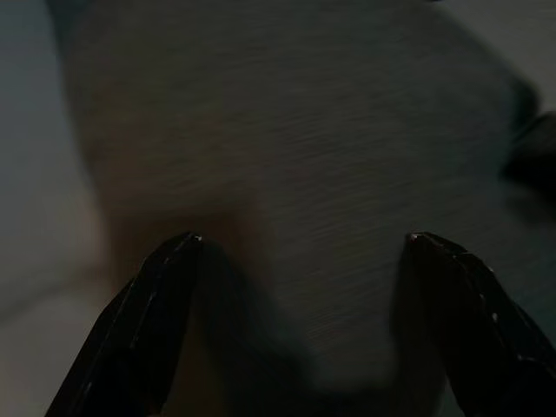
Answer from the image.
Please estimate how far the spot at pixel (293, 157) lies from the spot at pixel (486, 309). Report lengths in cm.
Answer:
Roughly 6.9 cm.
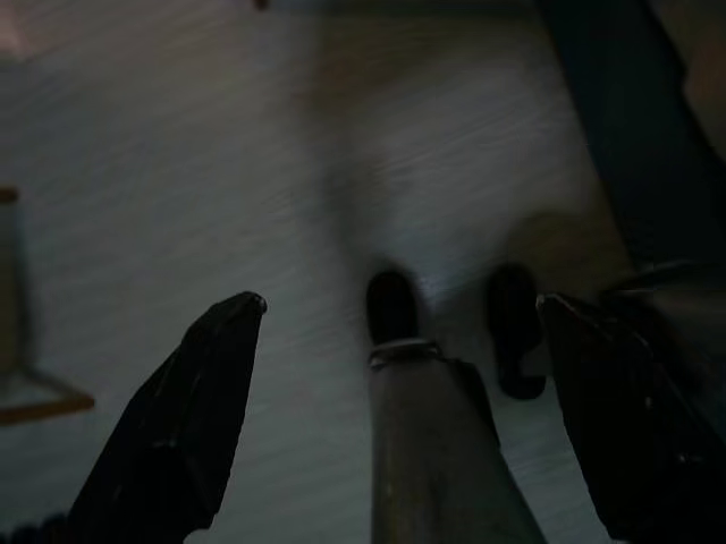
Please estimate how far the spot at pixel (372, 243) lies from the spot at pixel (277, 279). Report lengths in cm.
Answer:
Roughly 13.7 cm.
